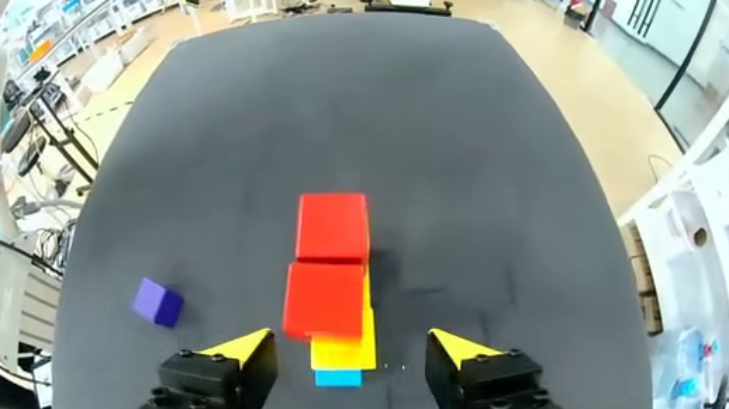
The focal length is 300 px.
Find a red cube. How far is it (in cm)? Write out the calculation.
Position in the image: (331, 236)
Endpoints: (299, 226), (368, 228)
Size in the image = √((368 - 299)² + (228 - 226)²) = 69 px
Actual size ≈ 2.9 cm
Distance from the camera = focal length · actual size / size in the image = 300 · 2.9 / 69 = 12.6 cm
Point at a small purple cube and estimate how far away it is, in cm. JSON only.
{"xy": [159, 304], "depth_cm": 19.1}
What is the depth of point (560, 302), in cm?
22.3
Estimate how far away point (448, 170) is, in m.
0.29
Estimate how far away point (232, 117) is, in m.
0.33
